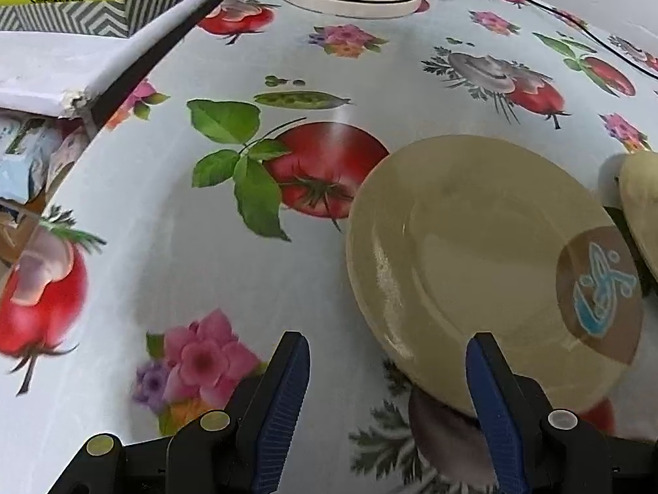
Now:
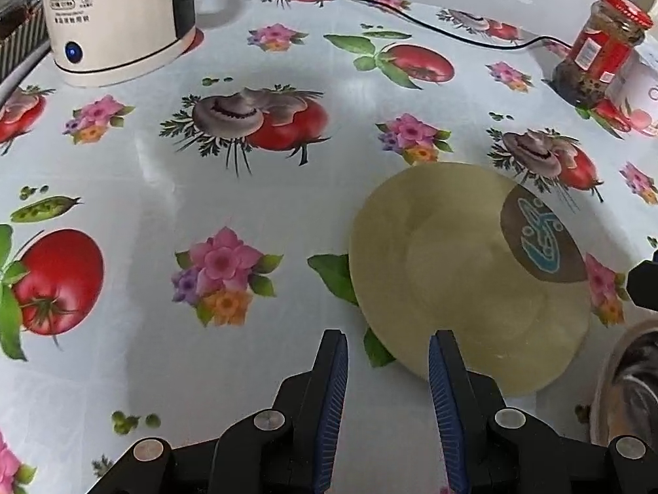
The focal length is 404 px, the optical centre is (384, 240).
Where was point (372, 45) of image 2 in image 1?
[571, 51]
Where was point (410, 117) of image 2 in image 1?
[618, 116]
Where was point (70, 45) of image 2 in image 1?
out of view
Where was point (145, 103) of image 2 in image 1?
[398, 41]
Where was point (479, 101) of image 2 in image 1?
[657, 118]
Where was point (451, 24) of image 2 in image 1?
[620, 50]
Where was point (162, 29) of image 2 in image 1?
out of view
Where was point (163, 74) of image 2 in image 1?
[403, 23]
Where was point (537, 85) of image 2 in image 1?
out of view
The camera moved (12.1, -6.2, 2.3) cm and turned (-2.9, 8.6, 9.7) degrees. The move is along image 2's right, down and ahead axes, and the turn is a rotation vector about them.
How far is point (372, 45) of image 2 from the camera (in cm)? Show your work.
Match in image 1: (571, 51)
Lens distortion: too large to triangulate
Estimated depth ≈ 36.1 cm
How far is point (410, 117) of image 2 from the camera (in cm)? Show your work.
Match in image 1: (618, 116)
Lens distortion: too large to triangulate
Estimated depth ≈ 30.7 cm
